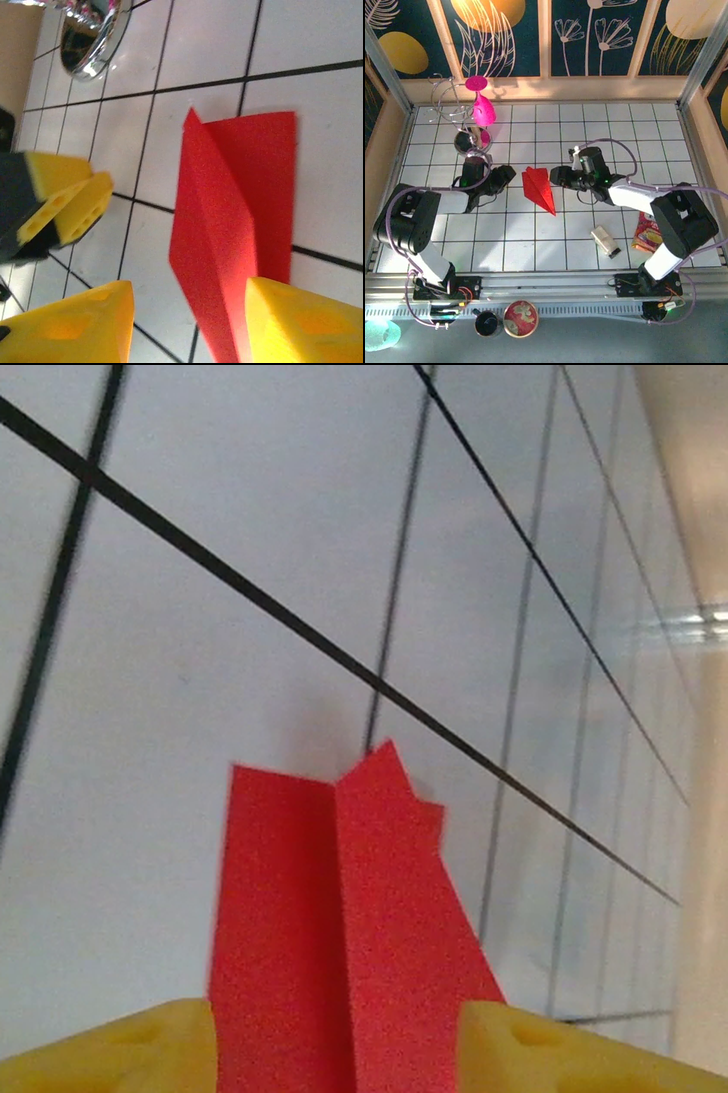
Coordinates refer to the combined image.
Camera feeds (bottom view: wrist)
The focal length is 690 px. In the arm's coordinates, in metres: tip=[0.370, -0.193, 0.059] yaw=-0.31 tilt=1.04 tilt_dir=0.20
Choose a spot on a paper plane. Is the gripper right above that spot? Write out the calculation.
Paper plane: pixel (344, 953)
Spot straight below the gripper: (100, 971)
Gap right in the image ≈ 0.075 m
Gap up in the image ≈ -0.014 m (measured parallel to the ground, though from here the point appears above the landing spot)
Image right, in the arm's axes = (cos(yaw), sin(yaw)) = (cos(-0.31), sin(-0.31)) = (0.952, -0.305)
Image up, in the arm's axes = (-sin(yaw), cos(yaw)) = (0.305, 0.952)
Move = gap right · image right + gap up · image up = 0.075 · (0.952, -0.305) + (-0.014) · (0.305, 0.952) = (0.067, -0.036) m
New position = tip + move = (0.370, -0.193) + (0.067, -0.036) = (0.437, -0.229) m
Length of the move = √(0.067² + (-0.036)²) = 0.076 m
Lined up (within 0.02 m)? 0.076 ≥ 0.02, so no
